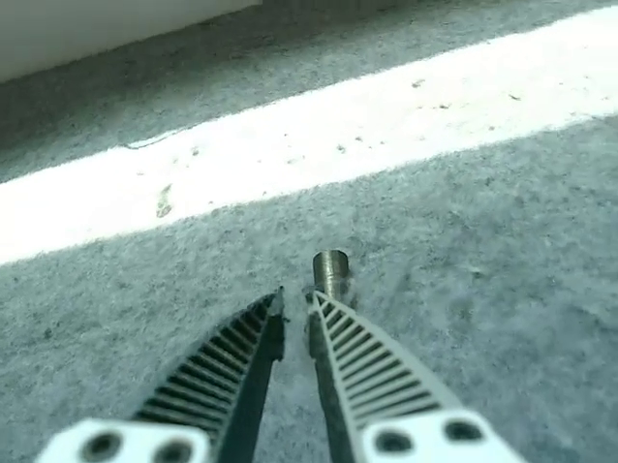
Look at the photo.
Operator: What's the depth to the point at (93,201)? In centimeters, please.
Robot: about 29.5 centimetres
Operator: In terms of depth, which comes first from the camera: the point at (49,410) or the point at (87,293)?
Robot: the point at (49,410)
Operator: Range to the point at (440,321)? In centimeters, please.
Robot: about 20.1 centimetres
